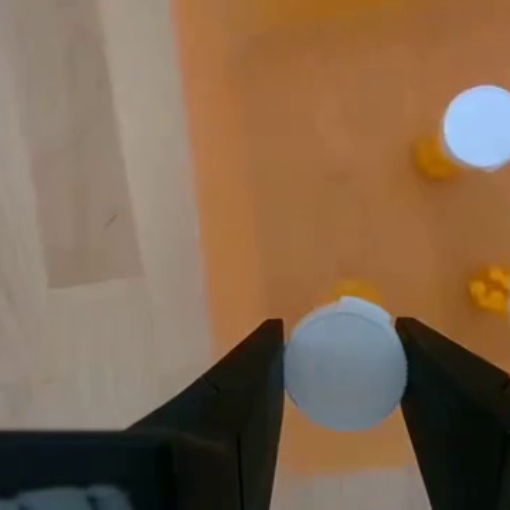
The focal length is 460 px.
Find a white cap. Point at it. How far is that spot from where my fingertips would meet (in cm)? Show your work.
Where the fingertips would meet: pixel (336, 335), depth ~ 10.9 cm
White cap: pixel (344, 360), depth ~ 10.1 cm
Forward = object depth - fingertip depth = 10.1 - 10.9 = -0.8 cm
Right of the fingertips ~ 0.1 cm
Down from the fingertips ~ 0.4 cm
Distance = sqrt(forward**2 + right**2 + down**2) = sqrt((-0.8)**2 + 0.1**2 + 0.4**2) = 0.9 cm
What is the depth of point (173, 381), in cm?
22.4
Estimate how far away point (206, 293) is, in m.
0.22
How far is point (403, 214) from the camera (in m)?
0.21
